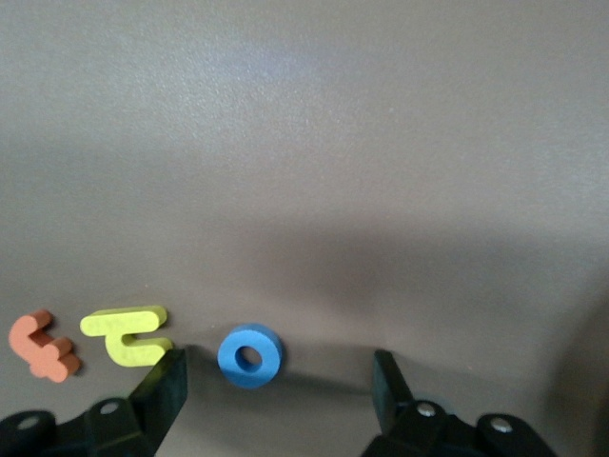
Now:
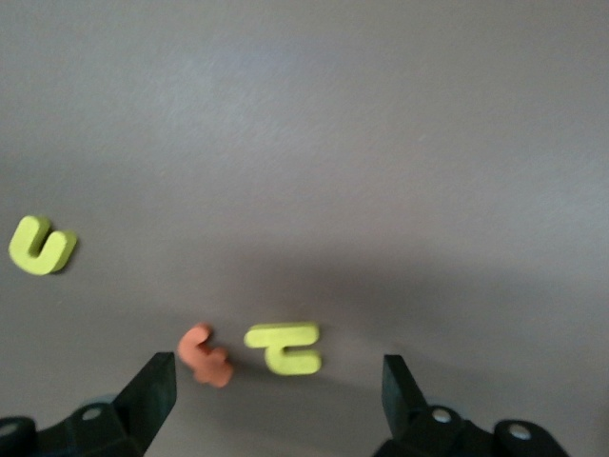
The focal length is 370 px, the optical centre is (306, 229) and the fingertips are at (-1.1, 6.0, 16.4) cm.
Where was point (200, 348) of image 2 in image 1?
[33, 339]
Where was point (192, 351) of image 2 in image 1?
[24, 342]
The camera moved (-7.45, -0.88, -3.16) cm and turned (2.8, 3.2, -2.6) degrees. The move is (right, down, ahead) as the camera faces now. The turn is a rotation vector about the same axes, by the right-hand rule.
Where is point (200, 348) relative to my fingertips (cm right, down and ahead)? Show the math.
Same point in image 1: (33, 339)
Lens distortion: small
Corrected for the turn = (33, 339) rotated by (-2.8, -3.2, 2.6) degrees = (-11, 351)
Parallax in x = -11 − 200 = -211 px
Pixels from centre = -11 − 306 = -317 px
Depth = (focal length × move right − pixels from centre × move ahead) ÷ parallax = (370 × (-7.45) − (-317) × (-3.16)) ÷ (-211) = (-2756.5 − 1001.72) ÷ (-211) = -3758.22 ÷ (-211) = 17.8 cm
Right of the camera = (x − centre x) × depth ÷ focal length = (200 − 306) × 17.8 ÷ 370 = -5.1 cm
Down from the camera = (y − centre y) × depth ÷ focal length = (348 − 229) × 17.8 ÷ 370 = 5.7 cm
From the fingertips = (right, down, depth) − fingertips = (-5.1, 5.7, 17.8) − (-1.1, 6.0, 16.4) = (-4.0, -0.3, 1.4) cm
Would closing now pinch that exact spot? maybe
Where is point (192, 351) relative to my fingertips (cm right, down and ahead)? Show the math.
Same point in image 1: (24, 342)
Lens distortion: small
Corrected for the turn = (24, 342) rotated by (-2.8, -3.2, 2.6) degrees = (-21, 354)
Parallax in x = -21 − 192 = -213 px
Pixels from centre = -21 − 306 = -327 px
Depth = (focal length × move right − pixels from centre × move ahead) ÷ parallax = (370 × (-7.45) − (-327) × (-3.16)) ÷ (-213) = (-2756.5 − 1033.32) ÷ (-213) = -3789.82 ÷ (-213) = 17.8 cm
Right of the camera = (x − centre x) × depth ÷ focal length = (192 − 306) × 17.8 ÷ 370 = -5.5 cm
Down from the camera = (y − centre y) × depth ÷ focal length = (351 − 229) × 17.8 ÷ 370 = 5.9 cm
From the fingertips = (right, down, depth) − fingertips = (-5.5, 5.9, 17.8) − (-1.1, 6.0, 16.4) = (-4.4, -0.1, 1.4) cm
Would closing now pinch that exact spot? maybe
